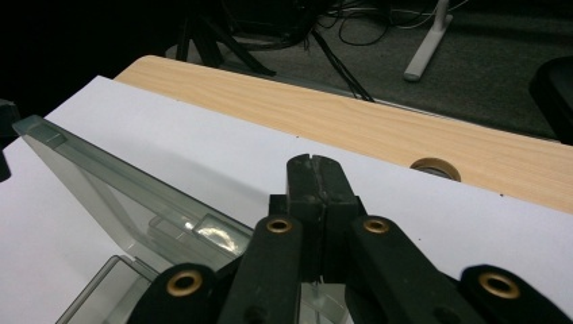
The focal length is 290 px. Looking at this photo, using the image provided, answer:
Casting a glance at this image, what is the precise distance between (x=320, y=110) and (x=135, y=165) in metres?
0.243

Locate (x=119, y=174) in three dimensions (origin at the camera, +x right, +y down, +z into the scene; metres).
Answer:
(-0.085, 0.006, 0.150)

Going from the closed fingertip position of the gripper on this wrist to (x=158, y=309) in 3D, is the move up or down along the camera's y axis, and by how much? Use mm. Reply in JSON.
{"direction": "down", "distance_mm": 17}

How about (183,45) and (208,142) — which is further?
(183,45)

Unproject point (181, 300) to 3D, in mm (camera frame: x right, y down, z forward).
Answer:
(-19, 25, 53)

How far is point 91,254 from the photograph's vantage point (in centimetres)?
29.6

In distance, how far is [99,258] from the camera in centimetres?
29.1

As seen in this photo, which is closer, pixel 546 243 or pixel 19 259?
pixel 546 243

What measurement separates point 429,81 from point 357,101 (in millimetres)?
1034

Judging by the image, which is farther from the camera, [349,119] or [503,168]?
[349,119]

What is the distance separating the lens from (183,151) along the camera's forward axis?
35.8cm

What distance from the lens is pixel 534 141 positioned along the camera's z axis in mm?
300

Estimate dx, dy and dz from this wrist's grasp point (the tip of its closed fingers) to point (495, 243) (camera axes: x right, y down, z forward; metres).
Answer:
(0.155, 0.055, 0.115)

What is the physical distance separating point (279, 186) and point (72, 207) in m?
0.246

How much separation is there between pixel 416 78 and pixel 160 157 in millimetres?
1180

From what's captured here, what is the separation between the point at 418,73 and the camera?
1.229 meters

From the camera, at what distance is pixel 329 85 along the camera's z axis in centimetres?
134.9

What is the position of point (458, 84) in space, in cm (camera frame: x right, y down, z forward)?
(71.4, -32.1, 119.8)

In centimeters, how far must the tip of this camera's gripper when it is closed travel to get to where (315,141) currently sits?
24.7

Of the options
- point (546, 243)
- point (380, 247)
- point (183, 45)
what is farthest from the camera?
point (183, 45)

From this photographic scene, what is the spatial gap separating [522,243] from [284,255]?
24.7cm

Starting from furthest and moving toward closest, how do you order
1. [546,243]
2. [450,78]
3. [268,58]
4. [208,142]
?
1. [268,58]
2. [450,78]
3. [208,142]
4. [546,243]

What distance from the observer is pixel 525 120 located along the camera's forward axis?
1039 mm

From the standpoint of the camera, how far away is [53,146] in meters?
0.171

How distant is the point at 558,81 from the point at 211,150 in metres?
0.699

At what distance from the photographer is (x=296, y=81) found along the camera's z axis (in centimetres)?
141.1

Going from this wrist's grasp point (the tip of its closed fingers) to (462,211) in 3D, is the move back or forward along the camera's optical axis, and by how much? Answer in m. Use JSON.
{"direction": "forward", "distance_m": 0.135}
